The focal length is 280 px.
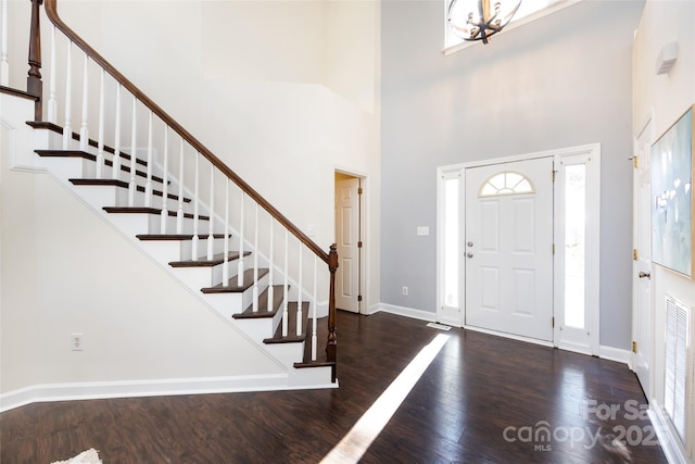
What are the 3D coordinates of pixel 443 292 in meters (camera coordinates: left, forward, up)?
(-1.25, 3.62, -0.79)

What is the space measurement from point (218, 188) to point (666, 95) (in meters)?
3.67

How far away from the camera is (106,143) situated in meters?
3.03

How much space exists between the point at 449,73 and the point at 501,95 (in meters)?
0.73

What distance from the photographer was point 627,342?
2.54m

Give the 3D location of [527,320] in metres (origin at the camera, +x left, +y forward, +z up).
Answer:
(-1.95, 3.03, -0.95)

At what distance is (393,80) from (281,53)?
166 cm

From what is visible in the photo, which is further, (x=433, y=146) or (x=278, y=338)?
(x=433, y=146)

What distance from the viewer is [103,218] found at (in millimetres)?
1983

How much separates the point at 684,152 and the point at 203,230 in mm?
3350

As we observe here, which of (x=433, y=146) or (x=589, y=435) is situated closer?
(x=589, y=435)

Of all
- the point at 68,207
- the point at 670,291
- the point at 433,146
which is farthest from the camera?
the point at 433,146

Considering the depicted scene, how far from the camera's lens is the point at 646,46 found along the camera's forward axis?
207 cm

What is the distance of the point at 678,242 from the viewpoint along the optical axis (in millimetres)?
1399

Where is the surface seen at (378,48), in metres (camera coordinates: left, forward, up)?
(-0.45, 4.10, 2.69)

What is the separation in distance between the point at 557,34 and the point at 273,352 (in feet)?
13.2

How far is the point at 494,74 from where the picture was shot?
3188mm

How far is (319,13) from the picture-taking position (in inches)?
174

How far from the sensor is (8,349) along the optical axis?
1.87m

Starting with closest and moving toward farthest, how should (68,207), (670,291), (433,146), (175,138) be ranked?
(670,291)
(68,207)
(175,138)
(433,146)

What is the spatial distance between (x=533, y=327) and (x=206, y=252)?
3.37 m

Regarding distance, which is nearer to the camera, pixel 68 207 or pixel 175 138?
pixel 68 207

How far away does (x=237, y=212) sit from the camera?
3.16 m
